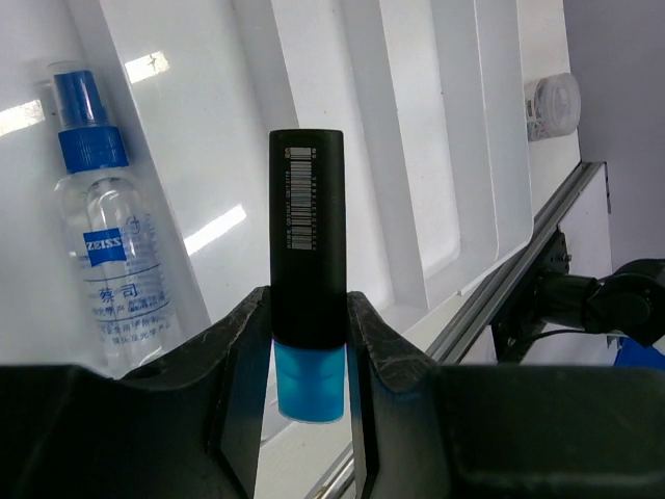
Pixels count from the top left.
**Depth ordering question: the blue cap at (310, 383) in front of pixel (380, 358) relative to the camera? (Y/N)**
N.

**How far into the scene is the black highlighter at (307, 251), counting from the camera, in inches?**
5.3 inches.

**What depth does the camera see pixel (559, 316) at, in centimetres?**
47.0 centimetres.

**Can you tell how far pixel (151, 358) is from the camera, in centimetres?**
17.8 centimetres.

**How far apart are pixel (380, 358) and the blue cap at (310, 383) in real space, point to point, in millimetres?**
70 millimetres.

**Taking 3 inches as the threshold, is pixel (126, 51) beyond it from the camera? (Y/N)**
Y.

